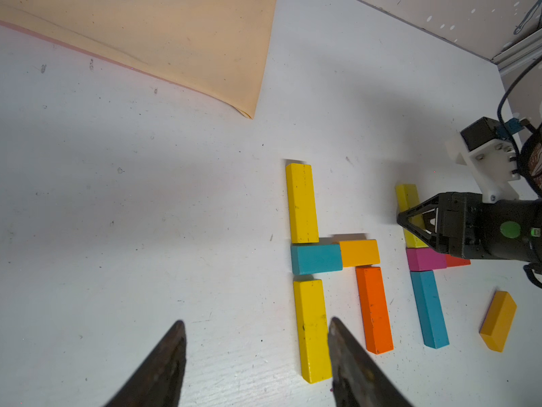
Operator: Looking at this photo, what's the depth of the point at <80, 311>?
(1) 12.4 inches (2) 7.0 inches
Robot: 2
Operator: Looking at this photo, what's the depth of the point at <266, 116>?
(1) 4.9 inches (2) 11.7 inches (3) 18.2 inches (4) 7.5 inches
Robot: 2
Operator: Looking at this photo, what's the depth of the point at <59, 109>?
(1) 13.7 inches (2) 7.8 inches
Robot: 2
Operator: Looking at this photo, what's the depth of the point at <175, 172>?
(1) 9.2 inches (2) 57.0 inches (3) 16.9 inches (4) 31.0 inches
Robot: 1
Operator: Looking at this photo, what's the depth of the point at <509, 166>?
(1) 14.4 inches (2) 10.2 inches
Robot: 2
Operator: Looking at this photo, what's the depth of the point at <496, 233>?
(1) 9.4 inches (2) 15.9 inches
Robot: 1
